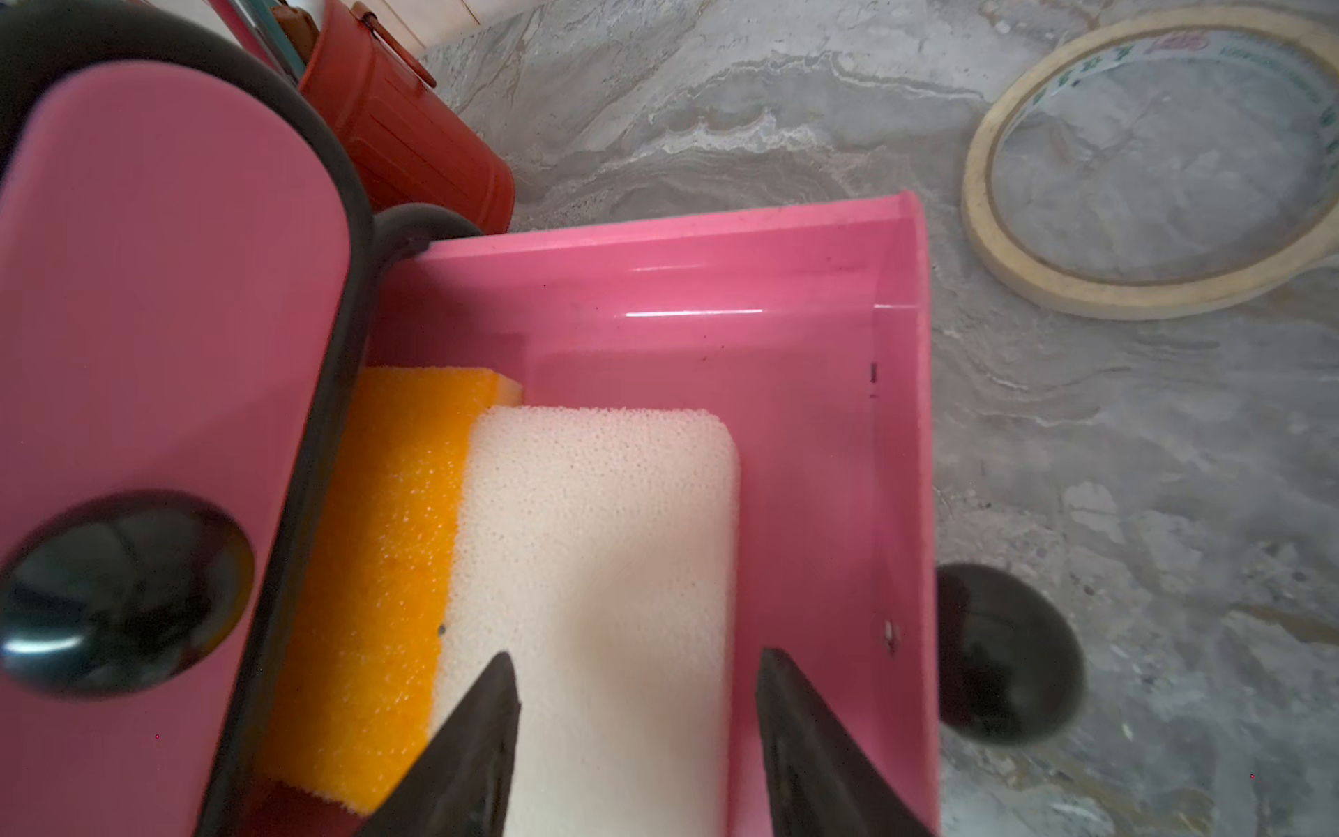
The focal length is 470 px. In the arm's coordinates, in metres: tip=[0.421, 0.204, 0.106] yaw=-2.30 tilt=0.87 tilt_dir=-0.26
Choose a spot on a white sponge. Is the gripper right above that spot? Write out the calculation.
White sponge: at (593, 550)
Spot straight below the gripper: (662, 672)
Offset right in the image ≈ -0.014 m
Offset up in the image ≈ 0.024 m
Image right, in the arm's axes = (cos(yaw), sin(yaw)) = (cos(-2.30), sin(-2.30)) = (-0.666, -0.746)
Image up, in the arm's axes = (-sin(yaw), cos(yaw)) = (0.746, -0.666)
Move = offset right * image right + offset up * image up = -0.014 * (-0.666, -0.746) + 0.024 * (0.746, -0.666) = (0.027, -0.006) m
Target = tip + move = (0.421, 0.204) + (0.027, -0.006) = (0.448, 0.198) m
Distance to move = sqrt(0.027^2 + (-0.006)^2) = 0.028 m
Lined up (within 0.02 m)? 0.028 >= 0.02, so no
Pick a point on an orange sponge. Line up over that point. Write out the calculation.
Orange sponge: at (390, 563)
Spot straight below the gripper: (662, 672)
Offset right in the image ≈ -0.078 m
Offset up in the image ≈ 0.020 m
Image right, in the arm's axes = (cos(yaw), sin(yaw)) = (cos(-2.30), sin(-2.30)) = (-0.666, -0.746)
Image up, in the arm's axes = (-sin(yaw), cos(yaw)) = (0.746, -0.666)
Move = offset right * image right + offset up * image up = -0.078 * (-0.666, -0.746) + 0.020 * (0.746, -0.666) = (0.067, 0.045) m
Target = tip + move = (0.421, 0.204) + (0.067, 0.045) = (0.488, 0.249) m
Distance to move = sqrt(0.067^2 + 0.045^2) = 0.081 m
Lined up already (within 0.02 m)? 0.081 >= 0.02, so no
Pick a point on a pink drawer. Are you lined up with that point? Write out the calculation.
Pink drawer: at (724, 289)
Spot straight below the gripper: (662, 672)
Offset right in the image ≈ 0.015 m
Offset up in the image ≈ 0.088 m
Image right, in the arm's axes = (cos(yaw), sin(yaw)) = (cos(-2.30), sin(-2.30)) = (-0.666, -0.746)
Image up, in the arm's axes = (-sin(yaw), cos(yaw)) = (0.746, -0.666)
Move = offset right * image right + offset up * image up = 0.015 * (-0.666, -0.746) + 0.088 * (0.746, -0.666) = (0.056, -0.070) m
Target = tip + move = (0.421, 0.204) + (0.056, -0.070) = (0.477, 0.134) m
Distance to move = sqrt(0.056^2 + (-0.070)^2) = 0.090 m
Lined up (within 0.02 m)? 0.090 >= 0.02, so no
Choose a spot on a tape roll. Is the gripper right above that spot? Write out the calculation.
Tape roll: at (1160, 158)
Spot straight below the gripper: (662, 672)
Offset right in the image ≈ 0.135 m
Offset up in the image ≈ 0.137 m
Image right, in the arm's axes = (cos(yaw), sin(yaw)) = (cos(-2.30), sin(-2.30)) = (-0.666, -0.746)
Image up, in the arm's axes = (-sin(yaw), cos(yaw)) = (0.746, -0.666)
Move = offset right * image right + offset up * image up = 0.135 * (-0.666, -0.746) + 0.137 * (0.746, -0.666) = (0.012, -0.192) m
Target = tip + move = (0.421, 0.204) + (0.012, -0.192) = (0.433, 0.012) m
Distance to move = sqrt(0.012^2 + (-0.192)^2) = 0.192 m
Lined up (within 0.02 m)? 0.192 >= 0.02, so no
